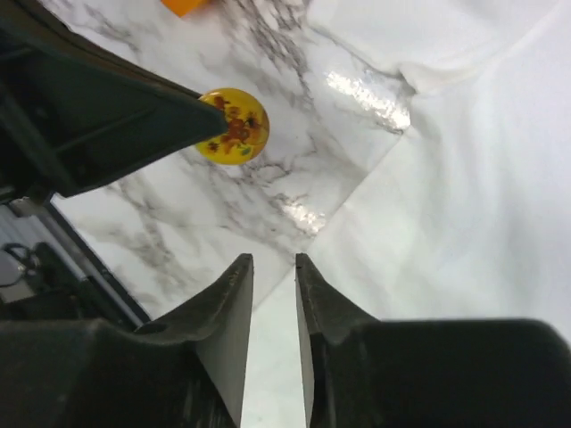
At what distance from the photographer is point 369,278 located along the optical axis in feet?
0.86

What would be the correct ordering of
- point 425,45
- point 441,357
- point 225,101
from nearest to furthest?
point 441,357 < point 225,101 < point 425,45

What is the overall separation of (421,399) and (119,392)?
35mm

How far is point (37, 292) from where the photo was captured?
17.92 inches

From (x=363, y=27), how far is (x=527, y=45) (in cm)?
10.4

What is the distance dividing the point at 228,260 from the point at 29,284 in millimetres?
327

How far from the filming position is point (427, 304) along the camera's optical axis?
24.6 cm

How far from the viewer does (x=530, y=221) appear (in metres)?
0.21

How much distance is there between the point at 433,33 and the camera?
23.1 centimetres

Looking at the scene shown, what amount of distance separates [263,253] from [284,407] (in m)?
0.14

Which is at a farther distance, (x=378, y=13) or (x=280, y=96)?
(x=280, y=96)

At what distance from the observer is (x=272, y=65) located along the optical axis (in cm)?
28.6

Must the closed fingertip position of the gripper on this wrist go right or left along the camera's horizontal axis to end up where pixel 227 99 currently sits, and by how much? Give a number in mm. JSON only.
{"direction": "left", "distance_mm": 25}

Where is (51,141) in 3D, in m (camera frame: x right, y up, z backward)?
(-0.104, 0.033, -0.152)

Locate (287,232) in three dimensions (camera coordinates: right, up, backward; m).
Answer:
(0.000, -0.014, -0.294)

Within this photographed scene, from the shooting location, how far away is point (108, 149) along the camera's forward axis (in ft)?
0.56

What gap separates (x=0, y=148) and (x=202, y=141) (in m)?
0.09

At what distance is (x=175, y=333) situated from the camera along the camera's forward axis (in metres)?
0.07

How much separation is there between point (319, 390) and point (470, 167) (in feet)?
0.69

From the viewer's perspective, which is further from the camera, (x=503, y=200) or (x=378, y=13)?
(x=378, y=13)

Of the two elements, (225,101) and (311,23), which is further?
(311,23)

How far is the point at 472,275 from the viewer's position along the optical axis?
0.759 feet

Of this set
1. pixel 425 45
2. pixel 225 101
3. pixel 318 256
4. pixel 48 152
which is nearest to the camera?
pixel 48 152

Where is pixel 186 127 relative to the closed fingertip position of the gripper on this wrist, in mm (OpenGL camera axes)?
(-45, 64, -26)

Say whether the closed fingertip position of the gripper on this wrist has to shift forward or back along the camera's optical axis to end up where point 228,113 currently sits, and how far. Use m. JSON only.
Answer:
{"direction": "forward", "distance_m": 0.033}

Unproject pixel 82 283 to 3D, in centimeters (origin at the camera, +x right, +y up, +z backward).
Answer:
(-25.2, -8.2, -42.5)

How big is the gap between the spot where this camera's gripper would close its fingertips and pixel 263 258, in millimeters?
159
